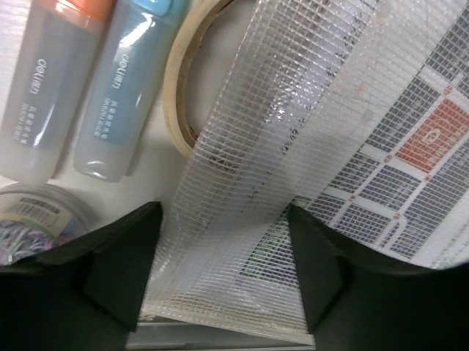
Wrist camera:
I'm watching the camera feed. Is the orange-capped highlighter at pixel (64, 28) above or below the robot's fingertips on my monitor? Above
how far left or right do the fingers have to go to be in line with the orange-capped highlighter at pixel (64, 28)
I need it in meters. 0.057 meters left
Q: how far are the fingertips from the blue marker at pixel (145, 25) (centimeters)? 9.0 centimeters
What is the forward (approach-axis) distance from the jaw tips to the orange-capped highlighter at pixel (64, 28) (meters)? 0.027 meters
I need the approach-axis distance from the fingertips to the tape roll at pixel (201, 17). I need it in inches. 1.4 inches
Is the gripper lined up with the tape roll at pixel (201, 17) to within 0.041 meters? No
